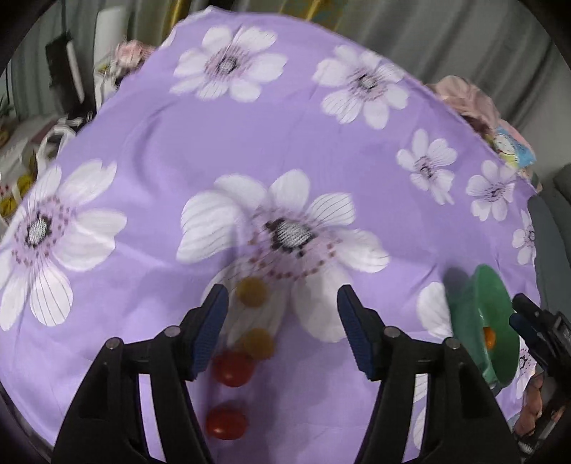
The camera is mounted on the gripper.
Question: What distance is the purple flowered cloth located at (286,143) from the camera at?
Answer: around 34.5 cm

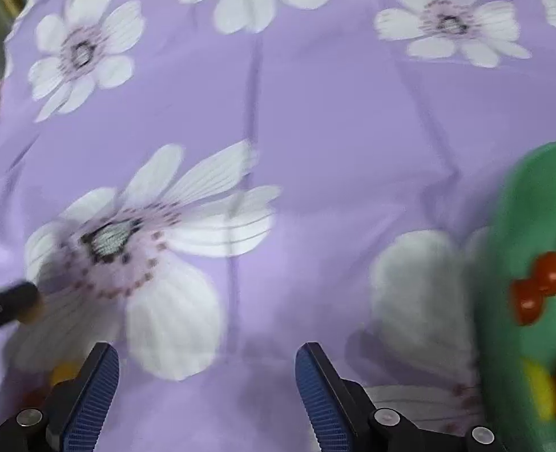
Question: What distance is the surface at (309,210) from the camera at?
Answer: around 21.9 cm

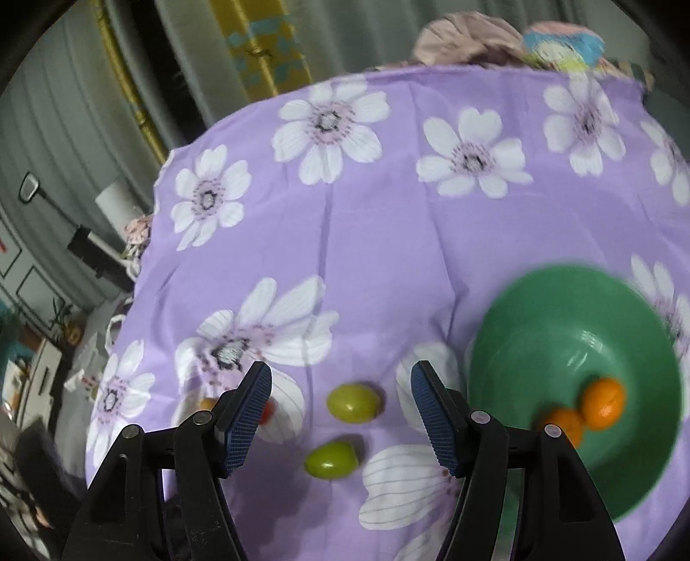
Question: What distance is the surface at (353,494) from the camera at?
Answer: around 17.2 cm

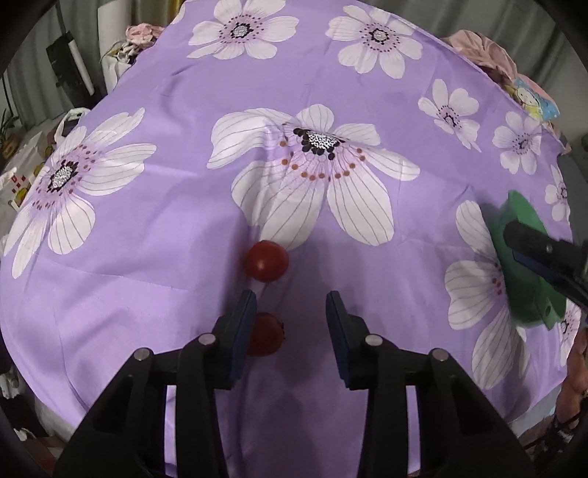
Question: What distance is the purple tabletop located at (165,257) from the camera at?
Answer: around 14.2 cm

